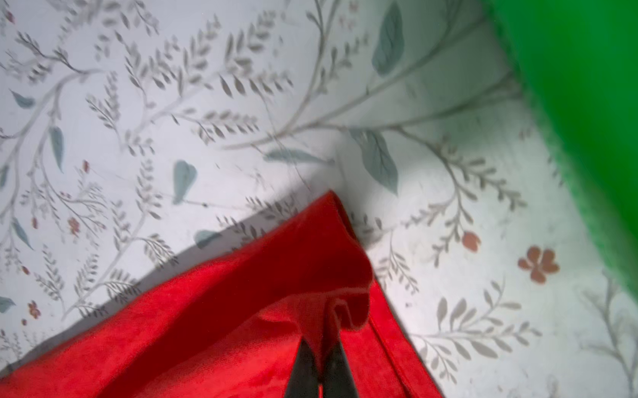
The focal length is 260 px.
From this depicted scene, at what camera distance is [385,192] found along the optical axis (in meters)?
0.138

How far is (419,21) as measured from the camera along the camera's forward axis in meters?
0.121

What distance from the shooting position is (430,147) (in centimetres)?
12.8

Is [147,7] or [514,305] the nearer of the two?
[514,305]

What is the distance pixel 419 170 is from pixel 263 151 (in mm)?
89

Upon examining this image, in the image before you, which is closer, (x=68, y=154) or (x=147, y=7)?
(x=147, y=7)

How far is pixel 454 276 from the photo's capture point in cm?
13.5

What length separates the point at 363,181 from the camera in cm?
14.0

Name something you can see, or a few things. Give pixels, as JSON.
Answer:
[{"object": "small peak", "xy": [337, 250]}]

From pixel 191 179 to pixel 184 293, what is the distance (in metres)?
0.077

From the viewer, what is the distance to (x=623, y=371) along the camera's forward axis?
0.392ft

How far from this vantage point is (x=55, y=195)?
0.213 meters

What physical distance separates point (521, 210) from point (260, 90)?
0.488ft

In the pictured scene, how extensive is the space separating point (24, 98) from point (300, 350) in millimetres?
284

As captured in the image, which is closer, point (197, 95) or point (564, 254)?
point (564, 254)

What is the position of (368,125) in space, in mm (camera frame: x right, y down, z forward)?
(26, -37, 135)

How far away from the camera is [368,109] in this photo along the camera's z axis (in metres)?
0.134

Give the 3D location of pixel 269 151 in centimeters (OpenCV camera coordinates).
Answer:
(-3.0, -2.7, 15.4)
